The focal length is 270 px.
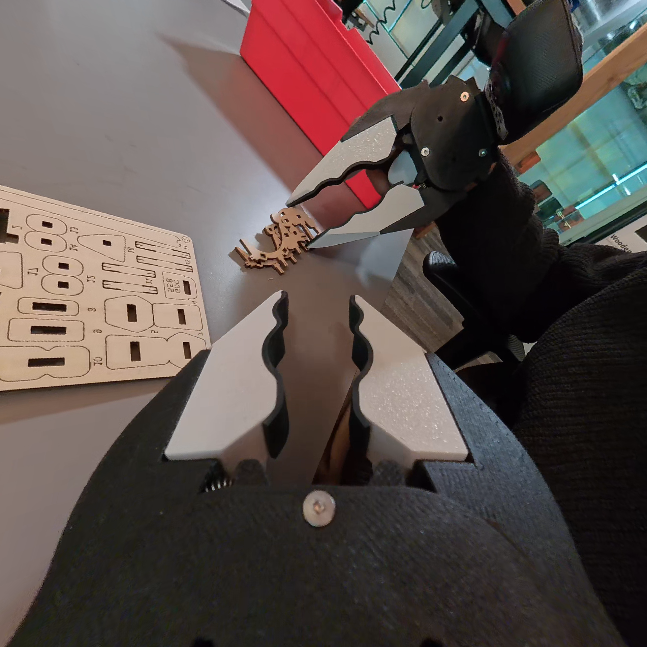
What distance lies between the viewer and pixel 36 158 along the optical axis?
13.7 centimetres

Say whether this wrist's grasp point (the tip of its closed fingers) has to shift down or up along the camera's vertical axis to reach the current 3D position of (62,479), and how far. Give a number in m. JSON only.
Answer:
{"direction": "down", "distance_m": 0.068}

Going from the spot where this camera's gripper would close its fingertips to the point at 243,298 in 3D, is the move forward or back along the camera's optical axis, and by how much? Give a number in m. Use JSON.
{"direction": "forward", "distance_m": 0.025}

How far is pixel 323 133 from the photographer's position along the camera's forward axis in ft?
1.18

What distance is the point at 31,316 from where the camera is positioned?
0.10 metres

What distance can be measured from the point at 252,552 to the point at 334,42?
1.422ft

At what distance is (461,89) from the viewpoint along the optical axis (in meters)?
0.19

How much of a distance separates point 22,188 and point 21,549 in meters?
0.15

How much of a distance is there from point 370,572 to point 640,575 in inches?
7.89

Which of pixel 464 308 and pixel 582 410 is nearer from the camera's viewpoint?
pixel 582 410

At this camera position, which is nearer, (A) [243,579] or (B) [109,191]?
(A) [243,579]

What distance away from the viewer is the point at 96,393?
109 mm

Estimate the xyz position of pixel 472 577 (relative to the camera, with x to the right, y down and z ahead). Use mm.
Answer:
(23, 40, 42)

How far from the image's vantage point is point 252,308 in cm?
17.8

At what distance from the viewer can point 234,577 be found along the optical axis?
0.04m

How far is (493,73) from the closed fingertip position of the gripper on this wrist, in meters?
0.16

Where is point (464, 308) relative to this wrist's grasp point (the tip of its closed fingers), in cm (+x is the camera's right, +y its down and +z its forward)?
(17.1, -0.3, 17.8)

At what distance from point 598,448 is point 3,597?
0.27 meters

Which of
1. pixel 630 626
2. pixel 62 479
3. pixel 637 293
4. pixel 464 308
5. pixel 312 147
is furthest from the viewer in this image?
pixel 312 147

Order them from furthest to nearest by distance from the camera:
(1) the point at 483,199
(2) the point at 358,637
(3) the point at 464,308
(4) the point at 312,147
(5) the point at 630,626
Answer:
(4) the point at 312,147, (3) the point at 464,308, (1) the point at 483,199, (5) the point at 630,626, (2) the point at 358,637

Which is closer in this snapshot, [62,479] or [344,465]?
[62,479]

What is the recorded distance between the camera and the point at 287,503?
0.167 feet

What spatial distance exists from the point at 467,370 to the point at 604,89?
284.8 centimetres

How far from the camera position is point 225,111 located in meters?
0.27

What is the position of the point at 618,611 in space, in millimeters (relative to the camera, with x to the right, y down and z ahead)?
(147, 143, 135)

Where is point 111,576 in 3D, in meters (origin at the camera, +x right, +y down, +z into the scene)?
(-0.033, 0.039, 0.042)

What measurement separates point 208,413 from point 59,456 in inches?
2.73
